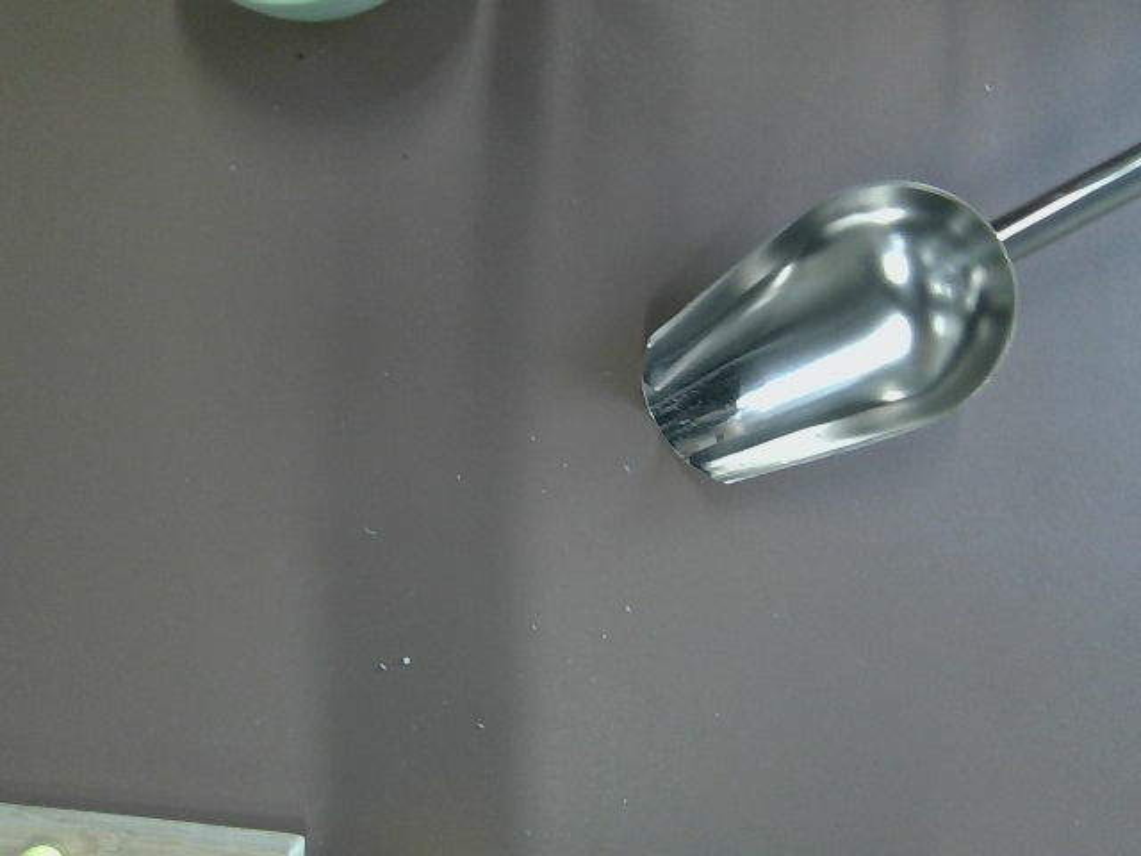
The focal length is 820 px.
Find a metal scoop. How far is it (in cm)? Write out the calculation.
Position in the image: (829, 329)
Endpoints: (673, 448), (1102, 162)
Apparent span = √((1102 − 673)² + (448 − 162)²) = 516 px
Physical span ≈ 19.8 cm
Depth = focal length × physical span / apparent span = 820 × 19.8 / 516 = 31.5 cm
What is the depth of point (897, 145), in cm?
35.5
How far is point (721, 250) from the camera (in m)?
0.36
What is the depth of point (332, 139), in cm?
36.7
